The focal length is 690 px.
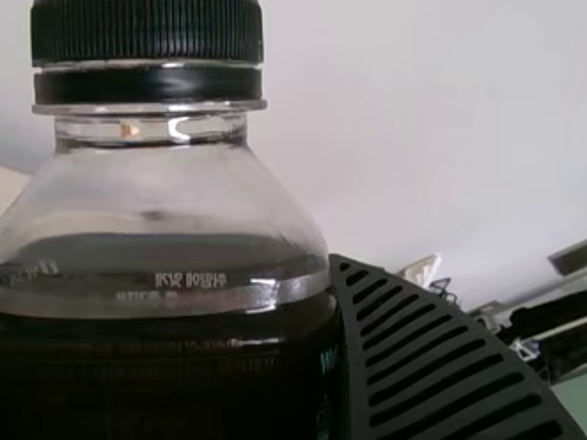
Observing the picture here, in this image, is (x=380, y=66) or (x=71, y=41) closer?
(x=71, y=41)

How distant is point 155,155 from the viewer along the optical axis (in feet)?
0.34

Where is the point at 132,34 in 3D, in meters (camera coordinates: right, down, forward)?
(-0.023, -0.026, 0.098)

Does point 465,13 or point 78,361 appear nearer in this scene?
point 78,361

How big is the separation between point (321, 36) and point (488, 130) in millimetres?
360

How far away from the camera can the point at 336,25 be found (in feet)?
2.34

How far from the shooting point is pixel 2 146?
77.4 cm

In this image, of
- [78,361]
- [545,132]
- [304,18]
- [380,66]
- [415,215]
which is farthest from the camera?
[415,215]

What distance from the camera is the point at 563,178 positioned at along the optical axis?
1197 mm

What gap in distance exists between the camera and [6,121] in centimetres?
74.1

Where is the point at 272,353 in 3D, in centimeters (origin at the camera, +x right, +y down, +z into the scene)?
(-0.3, 1.8, 9.4)

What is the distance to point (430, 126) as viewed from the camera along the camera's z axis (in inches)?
36.81

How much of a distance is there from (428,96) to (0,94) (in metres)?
0.50

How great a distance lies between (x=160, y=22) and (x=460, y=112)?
0.86 m

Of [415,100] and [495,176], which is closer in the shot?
[415,100]

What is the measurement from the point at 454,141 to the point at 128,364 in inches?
36.89

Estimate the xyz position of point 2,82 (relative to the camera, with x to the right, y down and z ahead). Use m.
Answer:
(-0.298, -0.141, 0.687)

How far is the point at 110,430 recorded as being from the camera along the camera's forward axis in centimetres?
8.9

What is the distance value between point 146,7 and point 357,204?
3.276ft

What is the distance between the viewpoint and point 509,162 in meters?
1.09

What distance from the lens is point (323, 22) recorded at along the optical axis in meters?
0.70

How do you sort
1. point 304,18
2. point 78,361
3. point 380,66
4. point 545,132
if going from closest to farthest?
point 78,361 → point 304,18 → point 380,66 → point 545,132

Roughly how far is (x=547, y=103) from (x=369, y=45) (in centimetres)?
33.2
